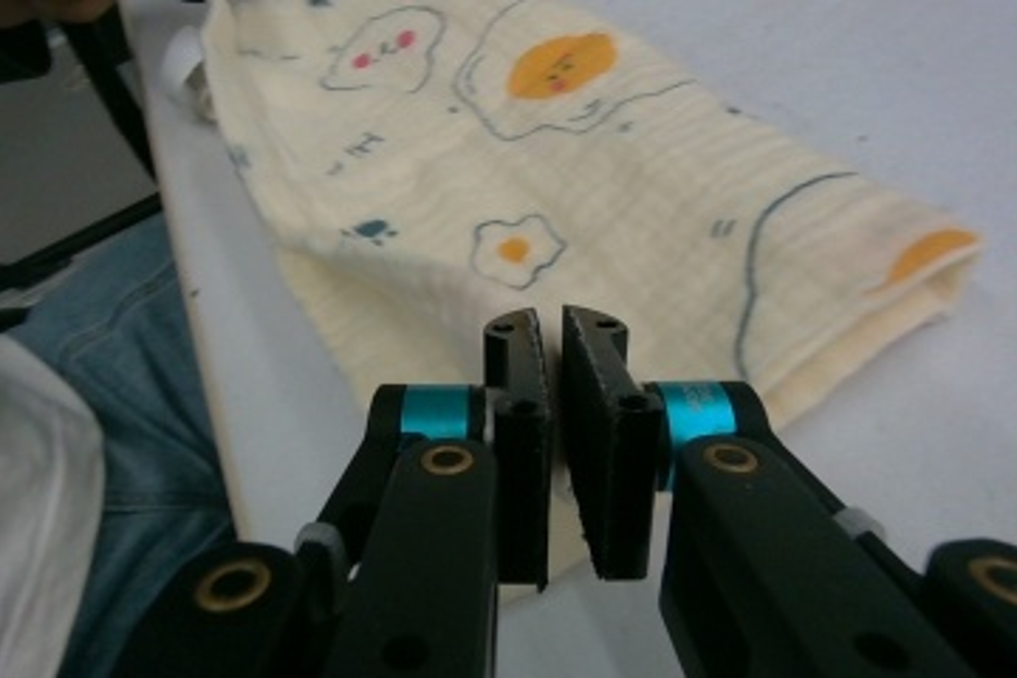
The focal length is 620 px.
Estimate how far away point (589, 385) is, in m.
0.09
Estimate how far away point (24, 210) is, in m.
1.55
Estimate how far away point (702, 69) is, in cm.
20.7
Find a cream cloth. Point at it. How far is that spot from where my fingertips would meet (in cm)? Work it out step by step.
Where the fingertips would meet: at (533, 374), depth ≈ 11.2 cm
Cream cloth: at (495, 165), depth ≈ 19.7 cm
Forward = object depth - fingertip depth = 19.7 - 11.2 = 8.5 cm
Right of the fingertips ≈ -0.5 cm
Down from the fingertips ≈ -6.2 cm
Straight-line distance = √(forward² + right² + down²) = √(8.5² + (-0.5)² + (-6.2)²) = 10.5 cm
